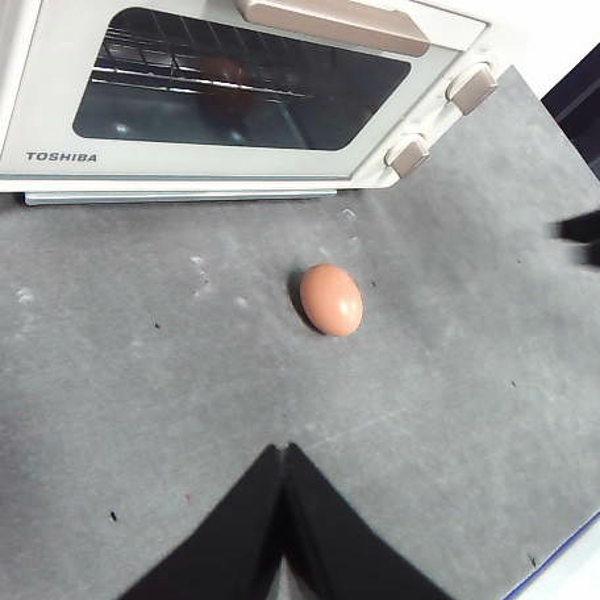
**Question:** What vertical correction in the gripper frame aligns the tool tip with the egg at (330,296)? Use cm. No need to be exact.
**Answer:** Move the gripper 7 centimetres down.

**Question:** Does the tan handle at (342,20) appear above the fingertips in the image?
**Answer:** Yes.

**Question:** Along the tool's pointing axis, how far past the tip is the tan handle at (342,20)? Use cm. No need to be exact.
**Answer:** 23 centimetres ahead.

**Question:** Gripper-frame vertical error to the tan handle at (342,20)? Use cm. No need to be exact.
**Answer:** Move the gripper 11 centimetres up.

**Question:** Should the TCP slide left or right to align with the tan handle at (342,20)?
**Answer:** Right, judging by the image.

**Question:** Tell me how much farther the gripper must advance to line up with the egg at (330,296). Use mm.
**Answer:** Estimated 320 millimetres.

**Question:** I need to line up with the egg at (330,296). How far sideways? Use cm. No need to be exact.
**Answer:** About 3 centimetres right.

